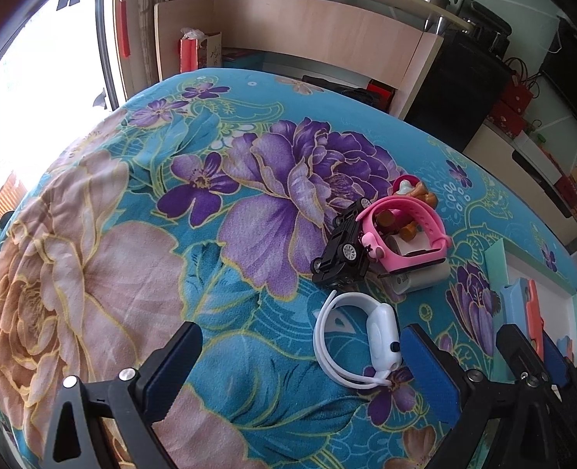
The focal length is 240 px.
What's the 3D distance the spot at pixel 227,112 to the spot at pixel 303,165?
Taking depth into account, the spot at pixel 227,112 and the spot at pixel 303,165 are 4.9 in apart.
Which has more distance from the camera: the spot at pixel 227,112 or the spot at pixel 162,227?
In this photo, of the spot at pixel 162,227 and the spot at pixel 227,112, the more distant one is the spot at pixel 227,112.
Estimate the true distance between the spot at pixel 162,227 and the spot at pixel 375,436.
Straight-line distance, the spot at pixel 162,227 to the spot at pixel 375,436: 8.0 in.
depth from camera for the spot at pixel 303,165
Along the camera's viewing axis, the spot at pixel 303,165 is 8.4 in out.
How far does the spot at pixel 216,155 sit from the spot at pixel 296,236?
Measured in 3D, the distance from the spot at pixel 296,236 to the spot at pixel 216,155 is 4.1 in.
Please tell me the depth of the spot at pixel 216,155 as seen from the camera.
In this image, the depth of the spot at pixel 216,155 is roughly 7.9 in.
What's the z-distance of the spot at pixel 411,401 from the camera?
Looking through the camera, the spot at pixel 411,401 is about 4.4 in away.
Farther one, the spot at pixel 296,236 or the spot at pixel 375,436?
For the spot at pixel 296,236 versus the spot at pixel 375,436, the deeper object is the spot at pixel 296,236.
